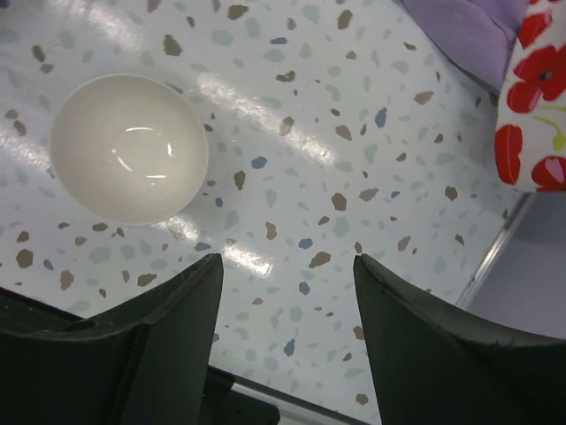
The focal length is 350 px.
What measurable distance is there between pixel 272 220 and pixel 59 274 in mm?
216

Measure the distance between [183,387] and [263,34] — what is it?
0.324 metres

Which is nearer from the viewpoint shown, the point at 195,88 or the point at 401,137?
the point at 195,88

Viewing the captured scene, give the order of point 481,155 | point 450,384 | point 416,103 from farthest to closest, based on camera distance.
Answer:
point 481,155
point 416,103
point 450,384

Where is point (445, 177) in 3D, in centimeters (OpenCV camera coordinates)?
(17.8, -4.6, 39.7)

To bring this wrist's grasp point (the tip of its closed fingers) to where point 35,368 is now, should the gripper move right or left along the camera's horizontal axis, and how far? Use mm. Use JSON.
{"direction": "left", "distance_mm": 33}

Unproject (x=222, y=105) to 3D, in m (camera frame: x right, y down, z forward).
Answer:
(-0.066, -0.109, 0.336)

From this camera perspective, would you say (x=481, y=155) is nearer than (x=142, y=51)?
No

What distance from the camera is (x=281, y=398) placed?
0.409 meters

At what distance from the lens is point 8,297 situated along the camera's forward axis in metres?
0.330

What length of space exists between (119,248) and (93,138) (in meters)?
0.107

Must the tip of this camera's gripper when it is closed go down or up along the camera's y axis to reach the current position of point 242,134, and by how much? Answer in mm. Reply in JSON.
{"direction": "up", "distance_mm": 101}

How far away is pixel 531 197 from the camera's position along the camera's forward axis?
1.408 feet

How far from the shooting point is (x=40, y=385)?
47 mm

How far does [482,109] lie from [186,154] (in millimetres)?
329

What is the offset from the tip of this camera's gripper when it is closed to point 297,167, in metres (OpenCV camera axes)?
(0.009, -0.070, 0.213)

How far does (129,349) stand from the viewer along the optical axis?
6.5 cm

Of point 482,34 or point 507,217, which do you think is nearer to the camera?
point 482,34

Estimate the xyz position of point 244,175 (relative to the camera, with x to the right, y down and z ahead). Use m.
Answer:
(-0.046, -0.043, 0.353)

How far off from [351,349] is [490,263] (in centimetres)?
20.7

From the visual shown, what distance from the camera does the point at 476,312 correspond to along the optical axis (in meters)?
0.451

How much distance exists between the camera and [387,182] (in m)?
0.385

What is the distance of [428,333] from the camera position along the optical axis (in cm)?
7.0

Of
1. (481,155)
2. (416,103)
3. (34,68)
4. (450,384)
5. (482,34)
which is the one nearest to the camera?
(450,384)

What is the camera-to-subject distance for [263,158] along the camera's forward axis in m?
0.354

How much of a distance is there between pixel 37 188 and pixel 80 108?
97mm

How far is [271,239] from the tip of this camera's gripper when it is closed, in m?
0.223
